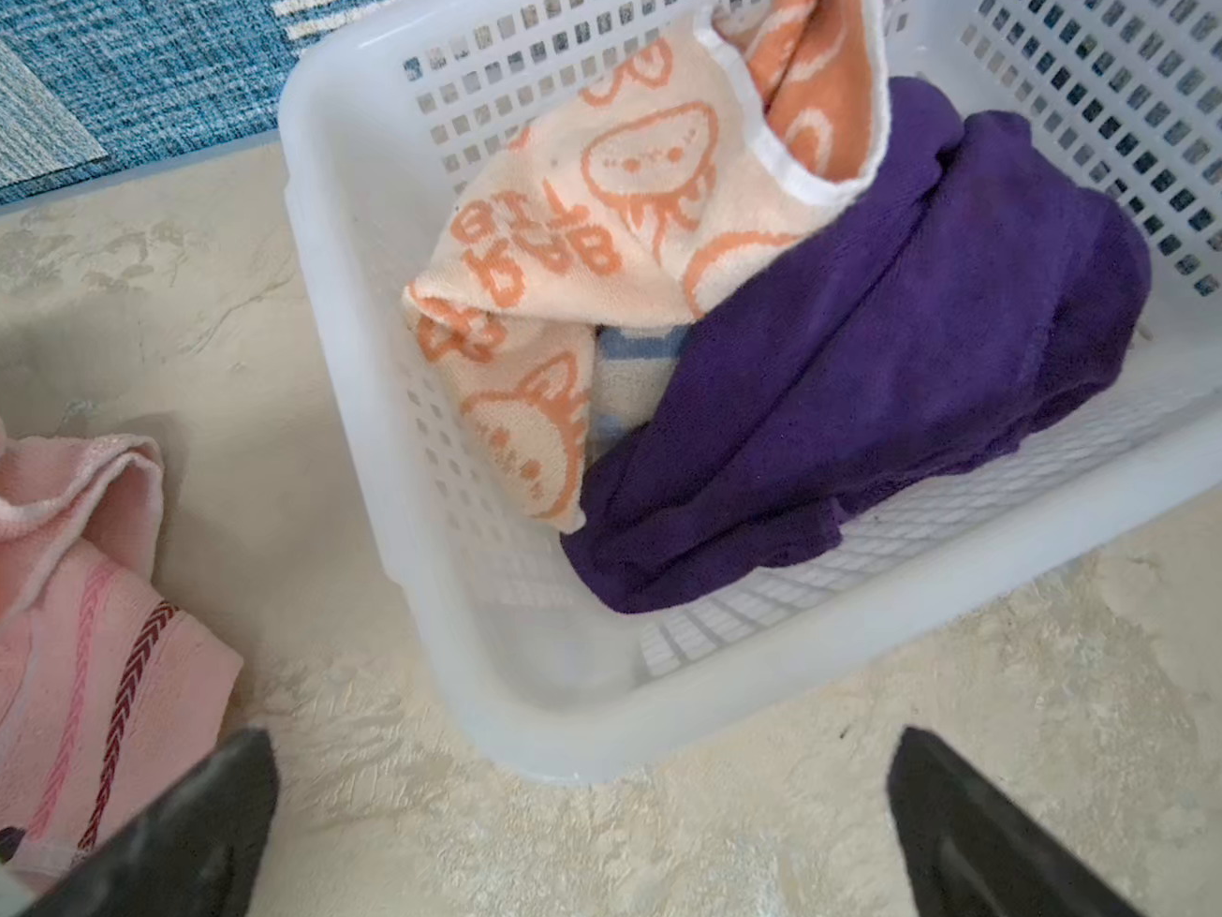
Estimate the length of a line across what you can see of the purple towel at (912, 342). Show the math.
Physical size: about 18.9 cm
Edges: (709, 592), (1054, 169)
Size in pixels = sqrt((1054 - 709)^2 + (592 - 169)^2) = 546 px
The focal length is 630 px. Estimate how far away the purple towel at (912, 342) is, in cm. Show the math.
Depth = focal length * physical size / size in pixels = 630 * 18.9 / 546 = 21.8 cm
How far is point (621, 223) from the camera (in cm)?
21.2
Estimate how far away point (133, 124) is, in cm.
39.6
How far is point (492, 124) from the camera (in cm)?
28.6
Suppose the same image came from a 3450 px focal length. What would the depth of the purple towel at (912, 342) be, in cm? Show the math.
Depth = focal length * physical size / size in pixels = 3450 * 18.9 / 546 = 119.4 cm
